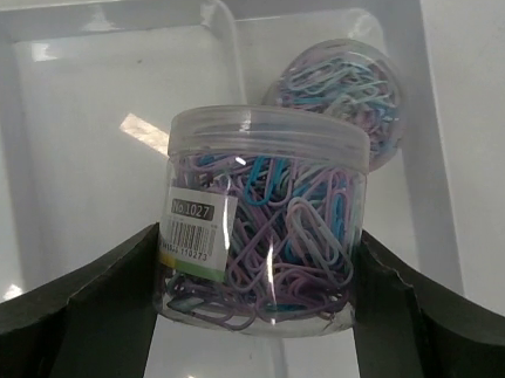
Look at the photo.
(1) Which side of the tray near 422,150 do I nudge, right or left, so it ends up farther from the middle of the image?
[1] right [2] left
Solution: [2]
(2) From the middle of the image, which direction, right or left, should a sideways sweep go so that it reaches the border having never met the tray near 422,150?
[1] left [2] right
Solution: [1]
